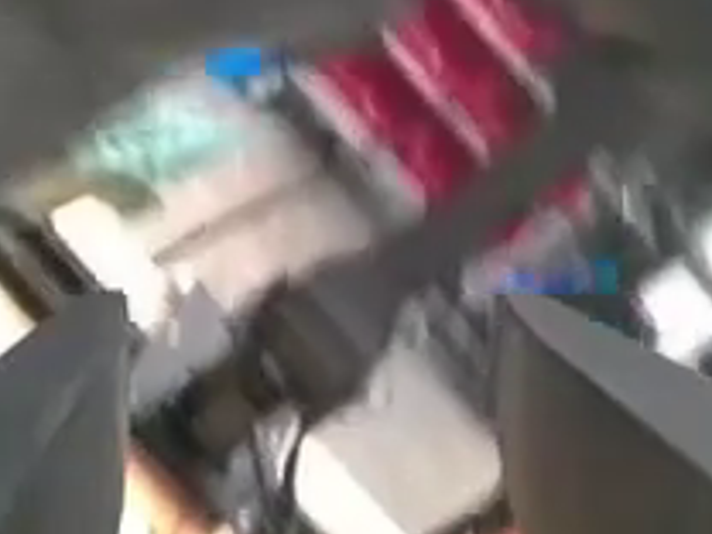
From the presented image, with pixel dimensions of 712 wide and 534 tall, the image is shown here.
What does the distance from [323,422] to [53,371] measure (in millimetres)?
604

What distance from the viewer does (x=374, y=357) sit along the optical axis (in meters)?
0.66

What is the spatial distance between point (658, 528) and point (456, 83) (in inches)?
172.57

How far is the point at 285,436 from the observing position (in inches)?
29.01

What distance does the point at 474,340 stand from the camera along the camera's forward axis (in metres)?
4.36

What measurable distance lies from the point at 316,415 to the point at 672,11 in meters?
0.44

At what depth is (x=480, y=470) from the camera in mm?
3894

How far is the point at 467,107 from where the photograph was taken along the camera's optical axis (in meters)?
4.37

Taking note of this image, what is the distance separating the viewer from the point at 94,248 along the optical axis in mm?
775

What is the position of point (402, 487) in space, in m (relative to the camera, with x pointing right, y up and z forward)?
(0.118, -0.626, 3.302)

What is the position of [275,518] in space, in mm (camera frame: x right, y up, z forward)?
(-55, -162, 738)

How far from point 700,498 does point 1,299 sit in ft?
2.13

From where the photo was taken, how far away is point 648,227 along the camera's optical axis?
428.2 cm

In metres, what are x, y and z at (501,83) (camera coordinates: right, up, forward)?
(0.548, 0.713, 4.339)

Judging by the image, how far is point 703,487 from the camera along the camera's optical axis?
0.07 meters

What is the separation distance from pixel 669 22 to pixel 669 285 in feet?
13.69

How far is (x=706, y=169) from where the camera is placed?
345mm
